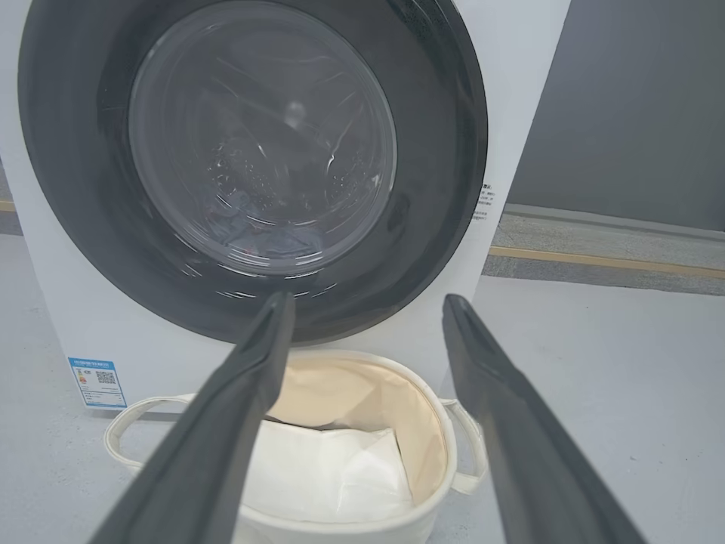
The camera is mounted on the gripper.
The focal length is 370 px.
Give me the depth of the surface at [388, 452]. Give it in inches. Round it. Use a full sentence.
The camera sees the surface at [388, 452] at a depth of 23 inches.
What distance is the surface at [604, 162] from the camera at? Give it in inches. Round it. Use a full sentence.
By my estimate, the surface at [604, 162] is 64 inches from the camera.
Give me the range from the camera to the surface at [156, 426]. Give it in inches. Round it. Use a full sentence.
The camera's distance to the surface at [156, 426] comes out to 27 inches.
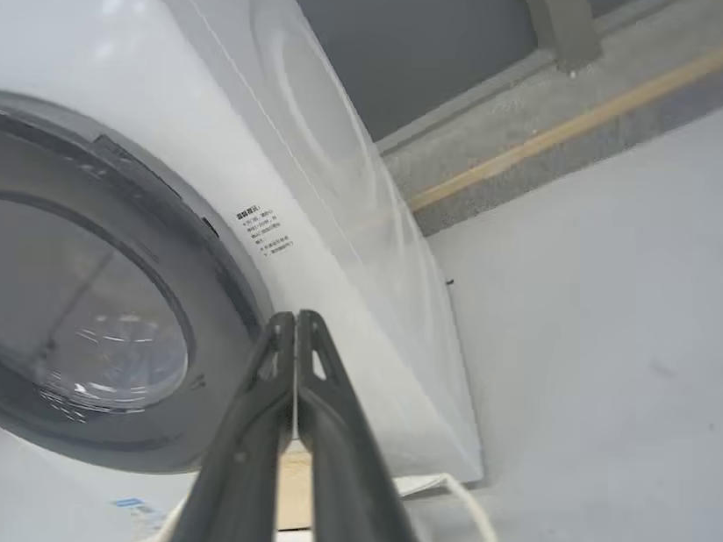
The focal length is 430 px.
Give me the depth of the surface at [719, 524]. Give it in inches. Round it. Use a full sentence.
The camera sees the surface at [719, 524] at a depth of 19 inches.
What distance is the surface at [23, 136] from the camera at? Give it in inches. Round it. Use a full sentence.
By my estimate, the surface at [23, 136] is 11 inches from the camera.
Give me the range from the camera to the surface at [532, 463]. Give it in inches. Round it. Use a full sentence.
The camera's distance to the surface at [532, 463] comes out to 25 inches.
